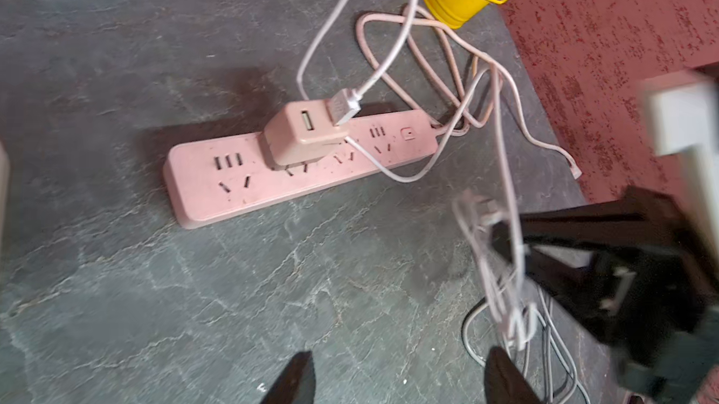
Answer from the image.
[request] Break down the path from the hand to the pink USB adapter near (302, 131) into its three gripper-frame parts. A rough figure will do.
[reply] 0.06 m left; 0.01 m up; 0.13 m forward
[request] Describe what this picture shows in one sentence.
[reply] A robot gripper holds a bundled white cable over a dark gray marbled surface, where a pink power strip with an adapter plugged into it lies among several cords.
[request] Robot, is the pink power strip near (221, 181) under 0.3 m from your finger tips?
[reply] yes
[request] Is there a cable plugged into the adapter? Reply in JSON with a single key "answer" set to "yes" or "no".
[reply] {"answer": "yes"}
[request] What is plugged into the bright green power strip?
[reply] The power strip is pink, not bright green, and a pale pink USB adapter is plugged into it.
